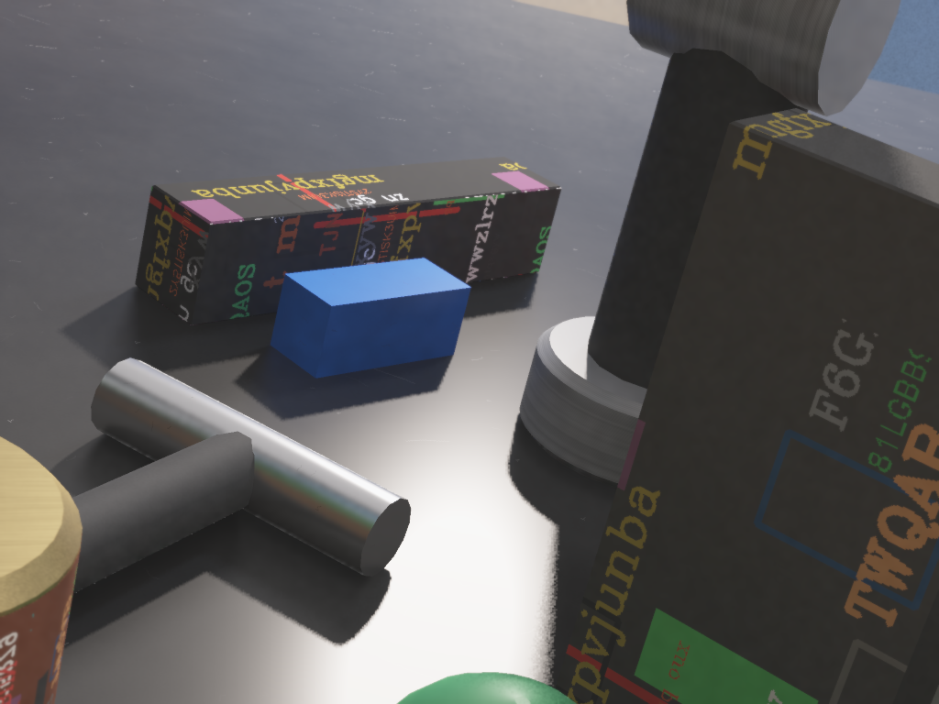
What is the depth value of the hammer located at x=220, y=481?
527 mm
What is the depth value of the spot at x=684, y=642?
455 mm
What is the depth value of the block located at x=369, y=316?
661 mm
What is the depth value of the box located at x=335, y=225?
704 mm
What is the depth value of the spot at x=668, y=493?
449 mm
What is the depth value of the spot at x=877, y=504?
415 mm
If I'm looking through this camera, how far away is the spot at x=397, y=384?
669 mm
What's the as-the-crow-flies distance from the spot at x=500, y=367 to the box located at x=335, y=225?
89 mm
